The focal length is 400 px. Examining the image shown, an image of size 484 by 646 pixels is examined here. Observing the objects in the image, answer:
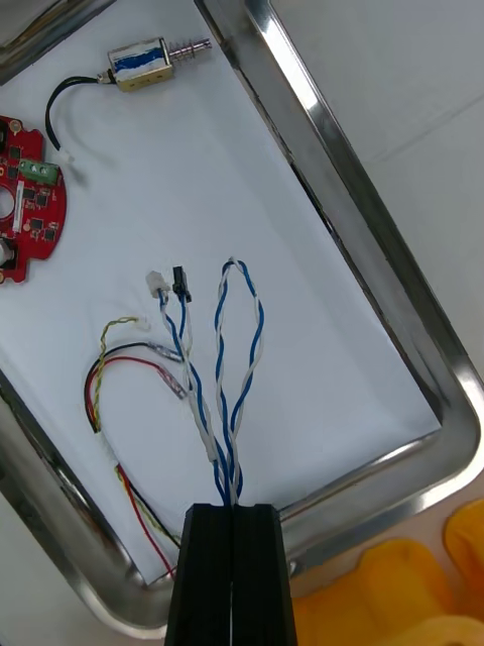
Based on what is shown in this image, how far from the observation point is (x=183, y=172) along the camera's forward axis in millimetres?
222

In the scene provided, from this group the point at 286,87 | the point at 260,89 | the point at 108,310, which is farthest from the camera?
the point at 108,310

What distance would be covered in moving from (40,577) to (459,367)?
0.299m

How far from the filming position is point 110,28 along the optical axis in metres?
0.212

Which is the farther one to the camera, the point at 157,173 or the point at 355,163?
the point at 157,173

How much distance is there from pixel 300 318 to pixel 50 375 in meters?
0.155

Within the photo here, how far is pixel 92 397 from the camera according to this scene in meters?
0.243

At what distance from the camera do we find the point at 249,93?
0.701ft

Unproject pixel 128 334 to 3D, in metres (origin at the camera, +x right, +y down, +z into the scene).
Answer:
(-0.062, 0.007, 0.236)

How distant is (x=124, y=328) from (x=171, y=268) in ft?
0.149

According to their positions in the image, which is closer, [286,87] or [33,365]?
[286,87]

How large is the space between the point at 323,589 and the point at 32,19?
0.374 meters

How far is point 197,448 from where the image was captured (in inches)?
9.66

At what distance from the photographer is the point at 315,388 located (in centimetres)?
23.7

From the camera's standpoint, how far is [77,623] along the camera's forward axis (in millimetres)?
274

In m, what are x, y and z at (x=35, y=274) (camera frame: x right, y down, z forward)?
(-0.116, -0.029, 0.233)

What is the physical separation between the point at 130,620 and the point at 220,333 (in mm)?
179

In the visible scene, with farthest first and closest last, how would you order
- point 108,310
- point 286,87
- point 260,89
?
point 108,310 > point 260,89 > point 286,87

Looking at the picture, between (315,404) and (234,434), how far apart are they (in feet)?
0.171

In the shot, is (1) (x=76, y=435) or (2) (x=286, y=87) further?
(1) (x=76, y=435)

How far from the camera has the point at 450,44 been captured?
0.690 ft

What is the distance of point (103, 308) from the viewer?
0.770ft

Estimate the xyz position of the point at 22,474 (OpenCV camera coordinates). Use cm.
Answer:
(-12.2, 8.8, 22.9)
